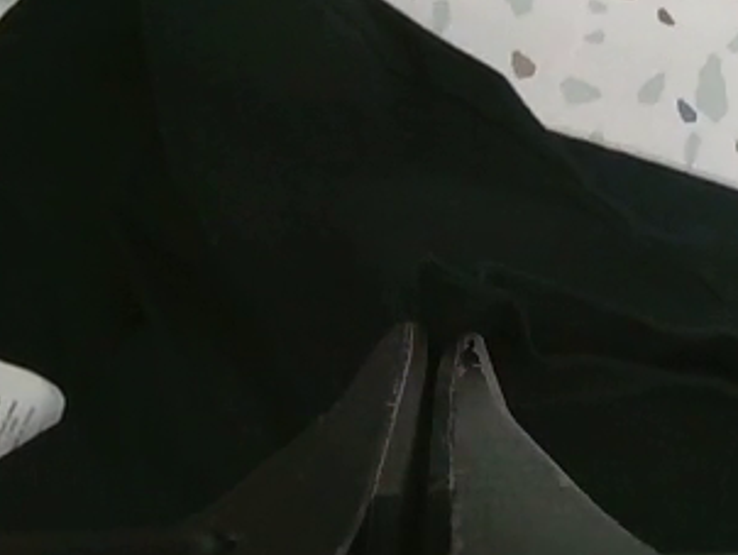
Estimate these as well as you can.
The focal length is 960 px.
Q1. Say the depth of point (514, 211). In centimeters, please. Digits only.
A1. 33.4

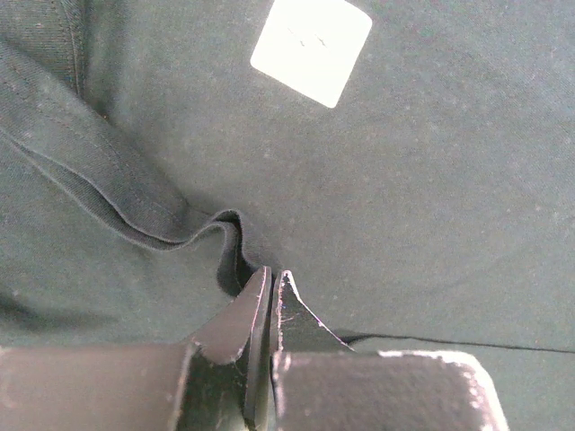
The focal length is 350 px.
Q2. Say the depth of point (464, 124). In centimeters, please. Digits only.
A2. 21.3

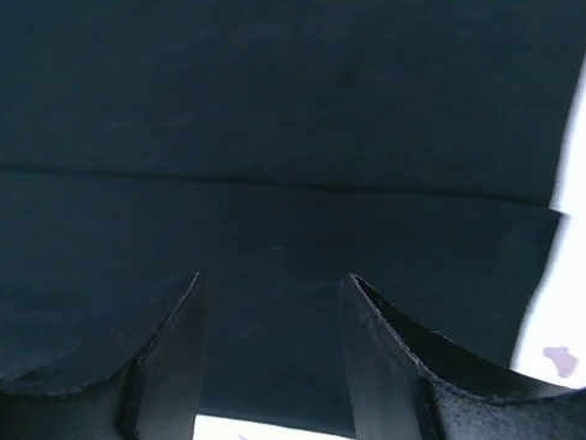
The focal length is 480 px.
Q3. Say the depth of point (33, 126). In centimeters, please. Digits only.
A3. 19.2

